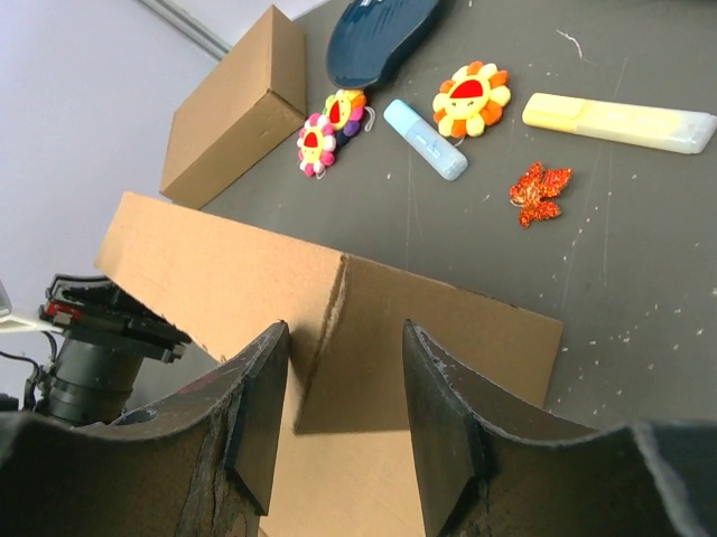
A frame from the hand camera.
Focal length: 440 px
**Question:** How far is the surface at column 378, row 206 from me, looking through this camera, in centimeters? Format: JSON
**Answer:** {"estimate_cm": 41.3}

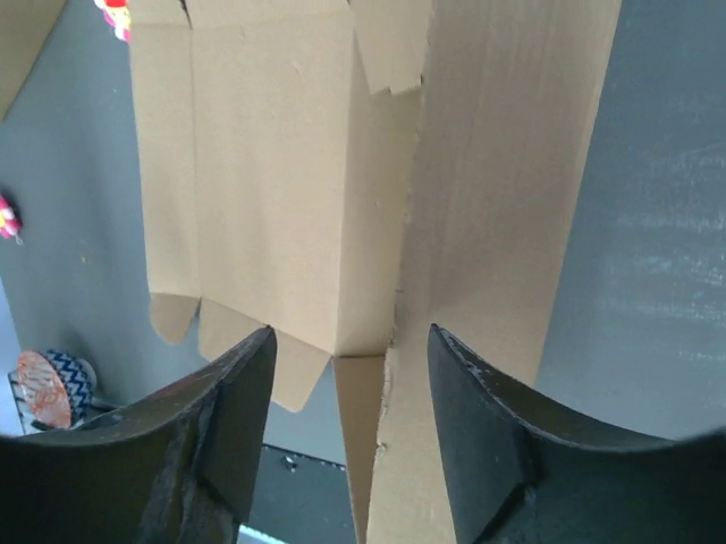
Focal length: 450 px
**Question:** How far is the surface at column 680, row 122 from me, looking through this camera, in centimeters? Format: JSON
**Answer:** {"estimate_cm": 24.8}

